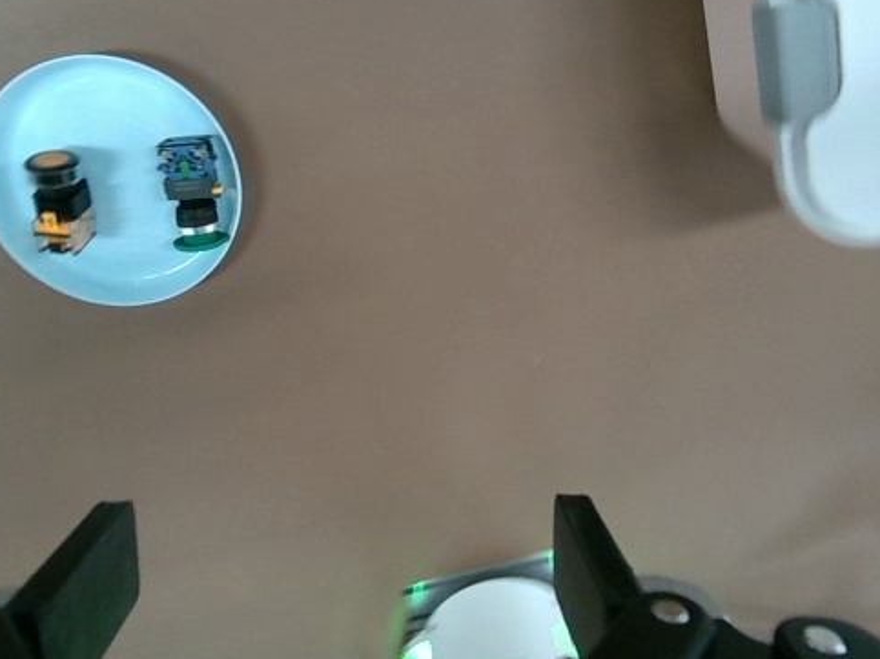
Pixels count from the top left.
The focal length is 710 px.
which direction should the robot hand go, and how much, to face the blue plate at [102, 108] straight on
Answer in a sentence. In the plane normal to the approach direction, the tool must move to align with the blue plate by 0.192 metres left and 0.128 metres up.
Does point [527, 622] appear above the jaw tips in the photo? No.
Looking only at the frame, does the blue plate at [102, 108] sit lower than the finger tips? No.
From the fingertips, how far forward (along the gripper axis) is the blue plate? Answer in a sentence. Depth-wise, along the approach, the blue plate lies in front of the fingers by 0.337 metres.
